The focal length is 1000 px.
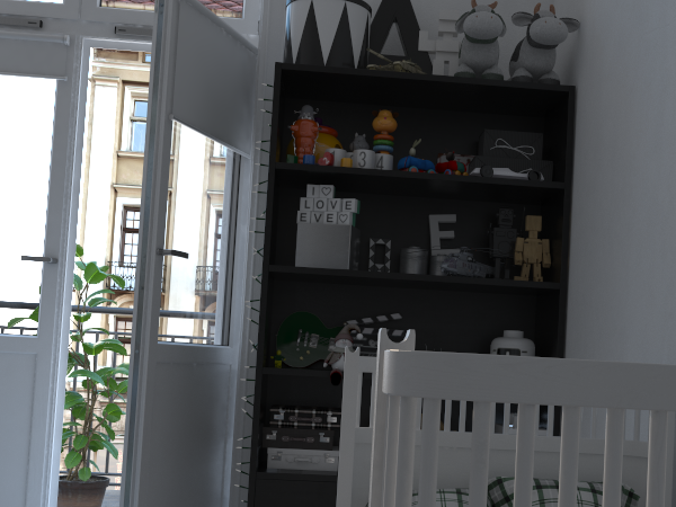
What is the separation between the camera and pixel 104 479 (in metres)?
4.47

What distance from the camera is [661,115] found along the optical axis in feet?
7.27

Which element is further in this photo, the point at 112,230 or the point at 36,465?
the point at 112,230

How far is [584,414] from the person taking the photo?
8.82 ft

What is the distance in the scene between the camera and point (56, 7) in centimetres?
356

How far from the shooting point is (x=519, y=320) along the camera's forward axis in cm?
329

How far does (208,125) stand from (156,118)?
251 mm

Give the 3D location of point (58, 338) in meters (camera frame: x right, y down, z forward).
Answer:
(-0.94, 0.29, 3.45)

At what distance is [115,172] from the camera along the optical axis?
26.0 metres

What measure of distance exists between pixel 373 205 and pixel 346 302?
1.09 feet

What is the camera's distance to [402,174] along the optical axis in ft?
9.83

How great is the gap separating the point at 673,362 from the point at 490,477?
45 cm

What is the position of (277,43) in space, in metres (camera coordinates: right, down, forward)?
(-0.20, -0.70, 3.40)

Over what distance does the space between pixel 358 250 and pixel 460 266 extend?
319mm

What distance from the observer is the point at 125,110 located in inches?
1032

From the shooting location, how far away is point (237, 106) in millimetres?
3373

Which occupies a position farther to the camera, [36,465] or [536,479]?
[36,465]

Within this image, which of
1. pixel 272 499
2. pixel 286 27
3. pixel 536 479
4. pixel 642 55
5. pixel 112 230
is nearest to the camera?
pixel 536 479

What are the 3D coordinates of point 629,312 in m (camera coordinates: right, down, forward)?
(0.70, 0.14, 2.35)

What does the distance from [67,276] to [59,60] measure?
0.74 metres

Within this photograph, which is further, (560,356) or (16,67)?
(16,67)

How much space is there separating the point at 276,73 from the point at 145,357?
92cm

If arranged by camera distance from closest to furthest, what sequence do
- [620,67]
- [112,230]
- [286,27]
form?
[620,67] → [286,27] → [112,230]
